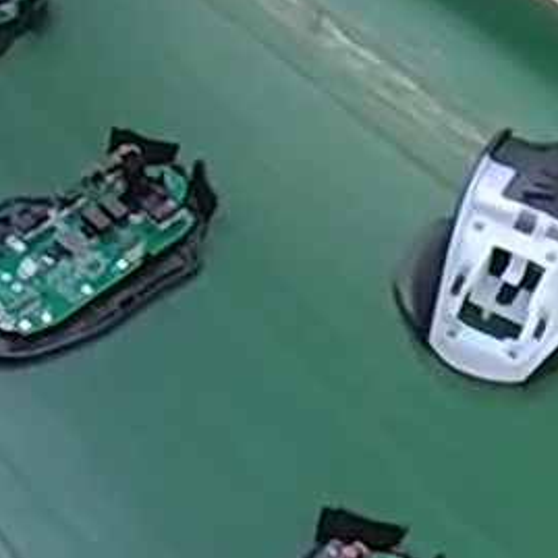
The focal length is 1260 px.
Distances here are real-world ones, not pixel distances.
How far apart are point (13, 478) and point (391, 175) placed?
0.200 m

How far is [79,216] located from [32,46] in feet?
0.408

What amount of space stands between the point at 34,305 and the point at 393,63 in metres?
0.200

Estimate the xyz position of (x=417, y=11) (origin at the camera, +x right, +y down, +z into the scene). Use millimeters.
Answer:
(64, -124, 586)

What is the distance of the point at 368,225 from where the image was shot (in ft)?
1.665

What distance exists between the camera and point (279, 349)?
466 mm

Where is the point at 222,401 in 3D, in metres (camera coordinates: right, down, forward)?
(-0.020, 0.044, 0.446)

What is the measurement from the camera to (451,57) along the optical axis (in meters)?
0.565

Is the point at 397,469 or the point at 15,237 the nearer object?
the point at 397,469

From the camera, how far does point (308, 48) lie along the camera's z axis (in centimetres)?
56.7

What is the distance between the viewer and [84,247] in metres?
0.485

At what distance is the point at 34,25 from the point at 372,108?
16.5 centimetres

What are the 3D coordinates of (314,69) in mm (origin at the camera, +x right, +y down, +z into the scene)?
(16, -93, 557)

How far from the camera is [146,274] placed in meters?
0.482

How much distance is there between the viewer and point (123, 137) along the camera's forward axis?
0.505 meters

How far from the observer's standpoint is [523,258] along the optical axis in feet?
1.524

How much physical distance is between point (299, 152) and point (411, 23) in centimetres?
9.7

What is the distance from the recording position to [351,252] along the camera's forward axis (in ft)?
1.635

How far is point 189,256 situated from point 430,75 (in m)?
0.146
